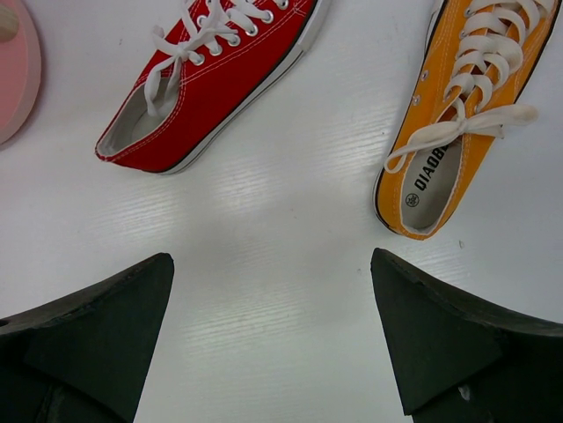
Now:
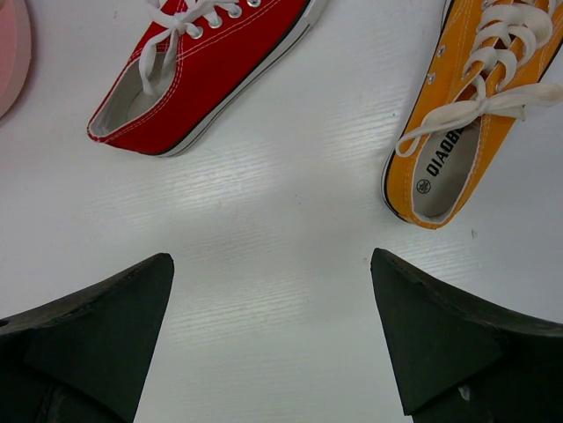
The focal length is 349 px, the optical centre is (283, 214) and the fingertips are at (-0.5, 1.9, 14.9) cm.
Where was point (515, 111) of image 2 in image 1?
[494, 130]
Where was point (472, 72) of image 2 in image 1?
[452, 96]
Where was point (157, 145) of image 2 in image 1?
[160, 164]
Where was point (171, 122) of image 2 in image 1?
[174, 141]
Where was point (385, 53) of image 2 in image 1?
[374, 76]
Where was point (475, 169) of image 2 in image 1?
[459, 184]
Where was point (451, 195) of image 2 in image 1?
[438, 208]
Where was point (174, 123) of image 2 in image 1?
[177, 143]
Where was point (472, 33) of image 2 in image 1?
[452, 60]
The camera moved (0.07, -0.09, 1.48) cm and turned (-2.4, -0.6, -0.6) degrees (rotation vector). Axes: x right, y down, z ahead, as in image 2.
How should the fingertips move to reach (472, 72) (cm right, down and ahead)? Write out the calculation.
Same point in image 1: (452, 96)
Lens distortion: small
Corrected for the turn = (452, 96) rotated by (2.4, 0.6, 0.6) degrees = (460, 81)
Shift in x = 460 - 472 = -12 px
Pixels from centre = 460 - 283 = 177 px
Depth = (focal length × move right - pixels from centre × move ahead) / shift = (349 × 0.07 - 177 × 1.48) / (-12) = (24.43 - 261.96) / (-12) = -237.53 / (-12) = 19.8 cm
Right of the camera ≈ 10.9 cm
Down from the camera ≈ -8.1 cm
Offset = (right, down, depth) - fingertips = (10.9, -8.1, 19.8) - (-0.5, 1.9, 14.9) = (11.4, -10.0, 4.9) cm
Would the fingertips close on that exact spot? no
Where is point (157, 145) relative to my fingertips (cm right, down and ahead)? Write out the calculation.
Same point in image 1: (160, 164)
Lens distortion: small
Corrected for the turn = (160, 164) rotated by (2.4, 0.6, 0.6) degrees = (164, 148)
Shift in x = 164 - 157 = 7 px, too small to triangulate
Depth ≈ 27.9 cm
Right of the camera = (x - centre x) × depth / focal length = (157 - 283) × 27.9 / 349 = -10.1 cm
Down from the camera = (y - centre y) × depth / focal length = (145 - 214) × 27.9 / 349 = -5.5 cm
Offset = (right, down, depth) - fingertips = (-10.1, -5.5, 27.9) - (-0.5, 1.9, 14.9) = (-9.6, -7.4, 13.0) cm
Would the fingertips close on that exact spot? no
